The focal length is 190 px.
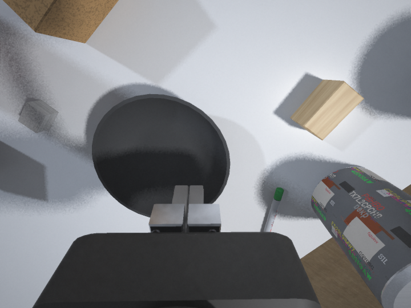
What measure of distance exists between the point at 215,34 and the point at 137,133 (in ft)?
0.381

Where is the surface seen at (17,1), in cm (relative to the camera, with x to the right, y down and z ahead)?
(-11.3, -9.2, 11.6)

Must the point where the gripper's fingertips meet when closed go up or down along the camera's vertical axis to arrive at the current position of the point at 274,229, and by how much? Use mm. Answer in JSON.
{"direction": "down", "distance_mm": 62}

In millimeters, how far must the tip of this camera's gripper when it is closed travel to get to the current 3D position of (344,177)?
154

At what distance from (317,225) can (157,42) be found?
269 millimetres

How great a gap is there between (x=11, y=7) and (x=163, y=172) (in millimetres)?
163

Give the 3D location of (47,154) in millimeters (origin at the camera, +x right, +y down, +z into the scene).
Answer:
(-177, 0, 215)

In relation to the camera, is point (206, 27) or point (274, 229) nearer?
point (206, 27)

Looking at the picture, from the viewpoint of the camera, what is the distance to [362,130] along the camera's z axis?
19.1 centimetres

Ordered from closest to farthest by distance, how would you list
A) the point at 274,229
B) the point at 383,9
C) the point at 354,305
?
the point at 383,9 → the point at 274,229 → the point at 354,305

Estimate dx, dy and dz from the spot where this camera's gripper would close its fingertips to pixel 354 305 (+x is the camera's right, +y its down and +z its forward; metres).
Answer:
(1.349, 1.327, 1.556)

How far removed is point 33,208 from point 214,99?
0.267 m

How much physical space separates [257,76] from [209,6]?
0.227 ft

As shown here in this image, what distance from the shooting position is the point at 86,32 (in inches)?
6.26

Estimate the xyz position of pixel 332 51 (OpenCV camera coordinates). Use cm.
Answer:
(10.9, -8.8, 16.5)

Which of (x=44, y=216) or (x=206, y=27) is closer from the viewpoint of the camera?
(x=206, y=27)

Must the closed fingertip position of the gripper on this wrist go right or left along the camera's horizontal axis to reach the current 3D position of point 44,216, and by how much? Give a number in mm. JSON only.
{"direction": "left", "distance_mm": 195}

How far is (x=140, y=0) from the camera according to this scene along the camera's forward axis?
157 millimetres

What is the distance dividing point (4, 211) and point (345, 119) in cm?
41.7

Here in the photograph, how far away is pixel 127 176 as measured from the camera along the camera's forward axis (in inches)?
8.08

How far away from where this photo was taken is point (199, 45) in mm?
168

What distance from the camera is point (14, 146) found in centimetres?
21.3

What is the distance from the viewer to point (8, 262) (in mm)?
290

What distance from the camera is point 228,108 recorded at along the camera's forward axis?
188mm

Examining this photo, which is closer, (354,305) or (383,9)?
(383,9)

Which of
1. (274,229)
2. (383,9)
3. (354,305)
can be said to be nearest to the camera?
(383,9)

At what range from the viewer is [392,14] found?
154mm
